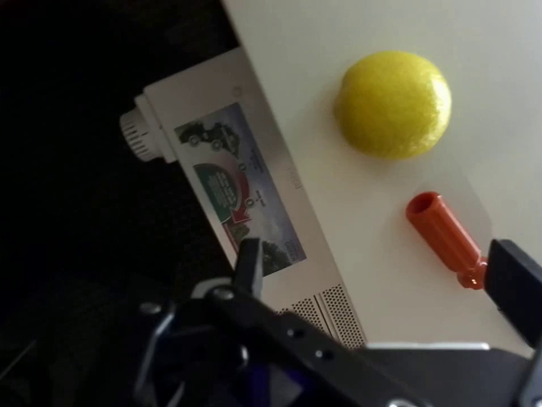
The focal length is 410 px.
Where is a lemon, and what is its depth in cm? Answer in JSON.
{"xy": [396, 105], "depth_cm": 25.2}
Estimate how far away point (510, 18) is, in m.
0.281
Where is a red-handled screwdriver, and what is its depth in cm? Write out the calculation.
Position in the image: (443, 239)
Edge pixels: (435, 253), (465, 229)
Span in pixels = sqrt((465 - 435)^2 + (253 - 229)^2) = 38 px
Actual span ≈ 2.7 cm
Distance = focal length * actual span / span in pixels = 410 * 2.7 / 38 = 29.1 cm
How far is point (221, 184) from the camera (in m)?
0.470
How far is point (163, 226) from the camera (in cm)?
111.0
